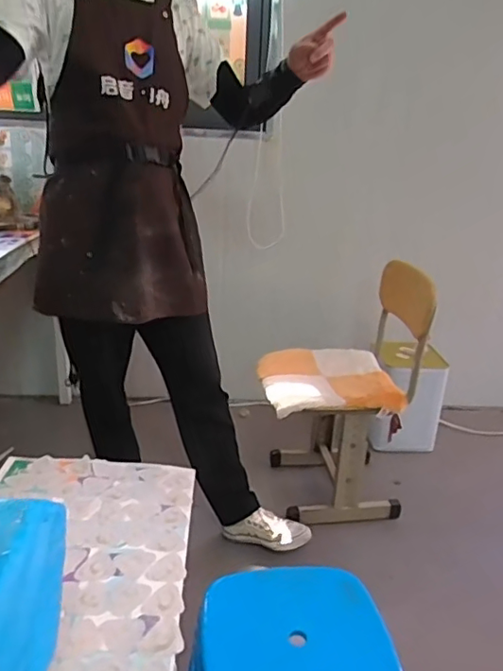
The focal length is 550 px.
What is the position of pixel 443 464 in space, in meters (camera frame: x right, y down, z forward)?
(0.663, 0.444, 1.911)

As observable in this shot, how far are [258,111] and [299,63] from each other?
0.215 meters

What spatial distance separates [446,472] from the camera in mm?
1893

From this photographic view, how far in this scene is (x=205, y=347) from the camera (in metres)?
1.459

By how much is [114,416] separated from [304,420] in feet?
2.278

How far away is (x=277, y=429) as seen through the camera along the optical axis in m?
1.937

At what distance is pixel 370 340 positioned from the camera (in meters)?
2.026

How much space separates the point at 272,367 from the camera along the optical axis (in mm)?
1705

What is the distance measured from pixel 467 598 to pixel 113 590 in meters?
1.178

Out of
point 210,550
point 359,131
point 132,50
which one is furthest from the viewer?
point 359,131

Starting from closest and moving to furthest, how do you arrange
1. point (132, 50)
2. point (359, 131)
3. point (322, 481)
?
point (132, 50)
point (322, 481)
point (359, 131)

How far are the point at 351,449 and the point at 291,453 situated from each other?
34.6 centimetres

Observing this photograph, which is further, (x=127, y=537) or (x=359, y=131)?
(x=359, y=131)

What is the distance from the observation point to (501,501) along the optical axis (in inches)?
70.79

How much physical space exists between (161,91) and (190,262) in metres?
0.394

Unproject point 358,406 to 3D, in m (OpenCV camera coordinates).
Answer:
(0.295, 0.196, 1.526)

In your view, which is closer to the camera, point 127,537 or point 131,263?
point 127,537

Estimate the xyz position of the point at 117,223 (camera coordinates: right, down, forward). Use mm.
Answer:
(-295, -247, 1219)

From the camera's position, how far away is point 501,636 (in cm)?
149.2

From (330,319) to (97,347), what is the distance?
0.932 meters

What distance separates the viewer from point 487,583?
62.48 inches

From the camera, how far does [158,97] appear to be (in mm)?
1212
